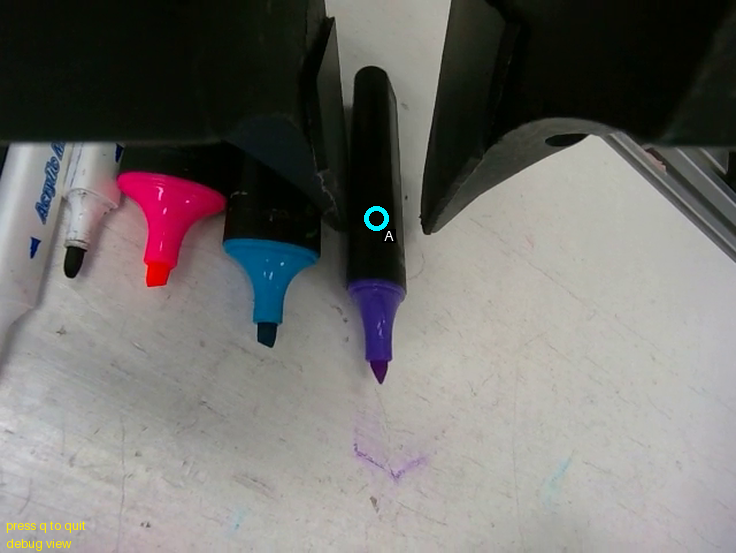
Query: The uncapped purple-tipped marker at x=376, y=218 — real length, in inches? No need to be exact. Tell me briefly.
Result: Roughly 4 inches.
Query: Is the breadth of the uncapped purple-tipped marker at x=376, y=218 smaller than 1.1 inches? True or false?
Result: True
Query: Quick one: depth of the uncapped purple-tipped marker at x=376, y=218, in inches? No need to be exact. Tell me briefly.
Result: The uncapped purple-tipped marker at x=376, y=218 sits about 5 inches away.
